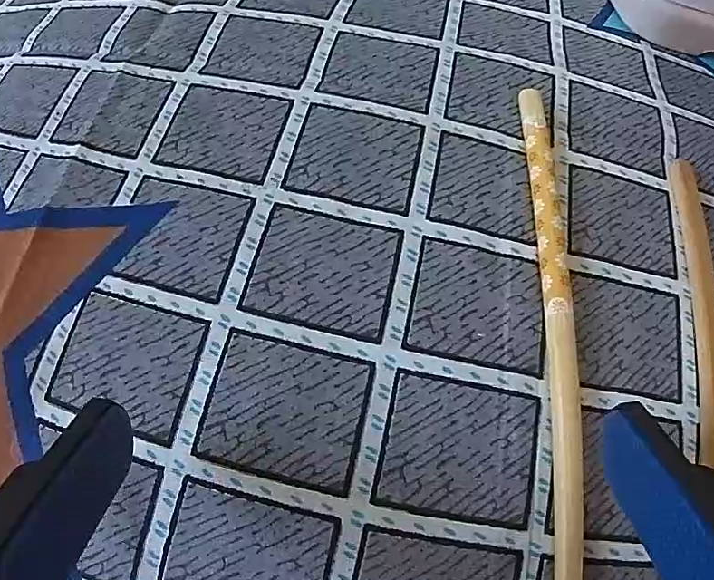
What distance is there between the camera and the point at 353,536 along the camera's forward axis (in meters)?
0.119

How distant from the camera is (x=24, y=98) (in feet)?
0.571

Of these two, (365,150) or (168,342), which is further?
(365,150)

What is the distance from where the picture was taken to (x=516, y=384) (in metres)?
0.135

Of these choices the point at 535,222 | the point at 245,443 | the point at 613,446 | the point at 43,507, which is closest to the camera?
the point at 43,507

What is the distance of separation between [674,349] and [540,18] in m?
0.144

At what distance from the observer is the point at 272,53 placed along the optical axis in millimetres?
184

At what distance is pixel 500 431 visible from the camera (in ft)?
0.427

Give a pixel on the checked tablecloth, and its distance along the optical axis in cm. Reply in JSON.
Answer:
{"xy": [266, 3], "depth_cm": 19.8}

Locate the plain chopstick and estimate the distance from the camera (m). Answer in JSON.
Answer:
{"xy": [706, 340], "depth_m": 0.137}

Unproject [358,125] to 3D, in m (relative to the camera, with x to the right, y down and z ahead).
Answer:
(0.000, -0.051, 0.170)

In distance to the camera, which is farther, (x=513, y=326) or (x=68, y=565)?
(x=513, y=326)

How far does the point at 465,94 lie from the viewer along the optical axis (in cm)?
17.8

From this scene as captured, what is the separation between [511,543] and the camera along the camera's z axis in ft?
0.387

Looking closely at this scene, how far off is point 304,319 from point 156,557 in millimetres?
70

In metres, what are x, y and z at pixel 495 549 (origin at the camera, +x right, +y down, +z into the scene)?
(0.032, 0.061, 0.117)

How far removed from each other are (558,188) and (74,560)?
0.160 meters

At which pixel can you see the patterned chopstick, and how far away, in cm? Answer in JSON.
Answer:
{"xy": [558, 311], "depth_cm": 13.9}

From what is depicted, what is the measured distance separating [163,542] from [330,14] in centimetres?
18.6

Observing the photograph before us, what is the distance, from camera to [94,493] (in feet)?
0.293
